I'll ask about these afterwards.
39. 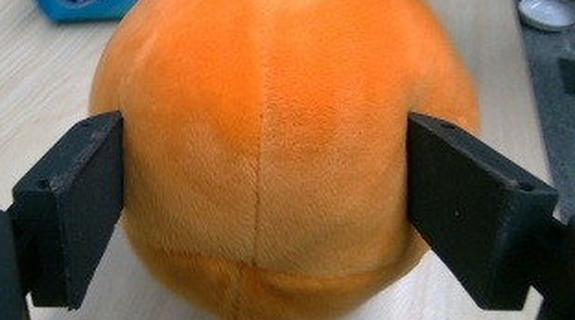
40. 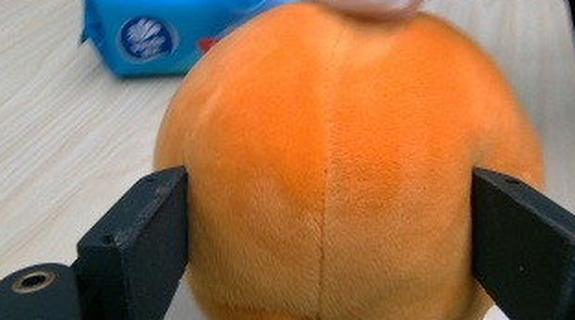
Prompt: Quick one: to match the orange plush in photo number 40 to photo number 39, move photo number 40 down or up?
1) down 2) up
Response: 2)

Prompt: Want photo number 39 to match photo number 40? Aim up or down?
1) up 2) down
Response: 1)

